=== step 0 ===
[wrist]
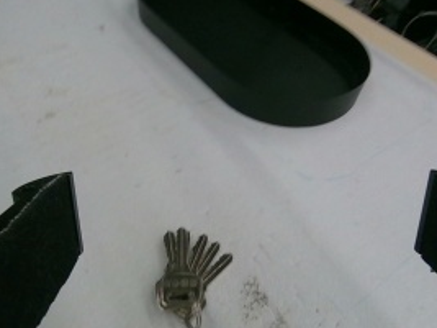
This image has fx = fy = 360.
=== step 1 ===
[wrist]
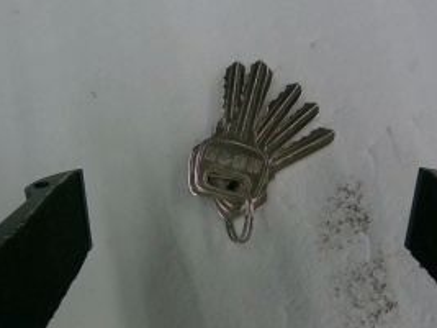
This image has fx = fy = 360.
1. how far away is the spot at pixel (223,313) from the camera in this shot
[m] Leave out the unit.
0.125
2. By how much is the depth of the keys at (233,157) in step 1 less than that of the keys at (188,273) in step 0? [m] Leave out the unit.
0.091
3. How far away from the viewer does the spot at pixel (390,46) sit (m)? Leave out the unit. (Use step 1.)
0.143
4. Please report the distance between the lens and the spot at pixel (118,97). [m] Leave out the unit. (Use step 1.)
0.140
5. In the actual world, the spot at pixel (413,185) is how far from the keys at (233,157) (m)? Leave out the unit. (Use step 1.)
0.069
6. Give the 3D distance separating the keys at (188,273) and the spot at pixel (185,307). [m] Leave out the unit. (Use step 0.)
0.020
